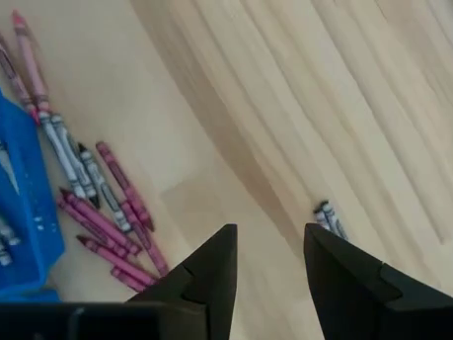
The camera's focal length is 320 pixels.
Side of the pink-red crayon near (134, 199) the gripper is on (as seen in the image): right
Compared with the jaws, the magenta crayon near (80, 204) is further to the left in the image.
